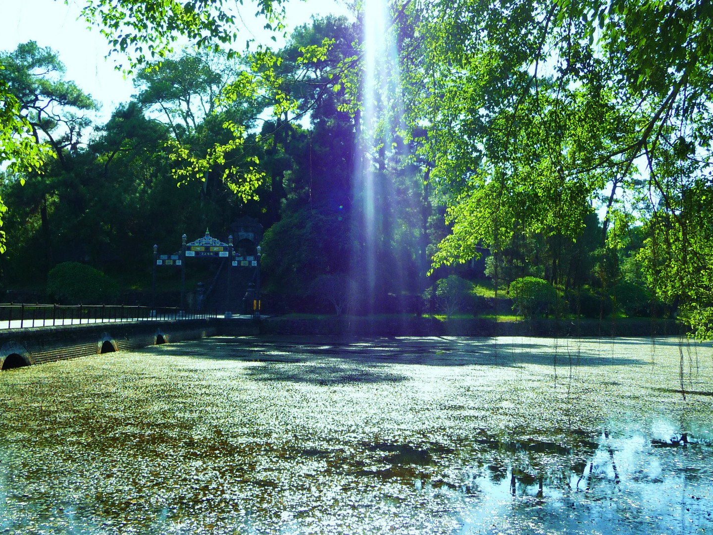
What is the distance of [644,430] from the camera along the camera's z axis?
758cm

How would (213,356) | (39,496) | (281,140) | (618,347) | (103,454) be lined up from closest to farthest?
1. (39,496)
2. (103,454)
3. (213,356)
4. (618,347)
5. (281,140)

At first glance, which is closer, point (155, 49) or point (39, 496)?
point (39, 496)

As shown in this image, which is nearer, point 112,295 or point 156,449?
point 156,449

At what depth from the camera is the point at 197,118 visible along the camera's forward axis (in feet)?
157

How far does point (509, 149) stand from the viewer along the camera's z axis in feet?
21.9

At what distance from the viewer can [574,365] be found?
15.3m

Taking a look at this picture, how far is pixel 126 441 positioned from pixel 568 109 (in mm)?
5661

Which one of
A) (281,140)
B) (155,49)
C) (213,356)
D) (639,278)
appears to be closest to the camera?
(155,49)

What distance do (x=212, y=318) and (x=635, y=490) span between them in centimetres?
2415

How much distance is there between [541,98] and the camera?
685 centimetres

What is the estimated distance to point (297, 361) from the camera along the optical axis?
52.1ft

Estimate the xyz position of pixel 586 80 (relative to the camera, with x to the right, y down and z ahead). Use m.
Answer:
(2.22, -1.81, 6.23)

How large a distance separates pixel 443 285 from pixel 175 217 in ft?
56.6

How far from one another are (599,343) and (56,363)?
18384mm

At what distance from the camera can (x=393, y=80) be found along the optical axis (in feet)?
25.6

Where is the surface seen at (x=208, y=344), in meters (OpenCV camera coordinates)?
(-5.25, 2.73, 22.44)

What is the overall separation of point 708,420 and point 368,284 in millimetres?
23443

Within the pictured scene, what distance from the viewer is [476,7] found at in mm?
6011

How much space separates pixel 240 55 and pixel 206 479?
16.2ft

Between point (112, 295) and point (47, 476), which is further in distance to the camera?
point (112, 295)

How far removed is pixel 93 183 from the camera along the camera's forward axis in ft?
122

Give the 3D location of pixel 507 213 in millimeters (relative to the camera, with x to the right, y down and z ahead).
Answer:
(1643, -590, 6993)
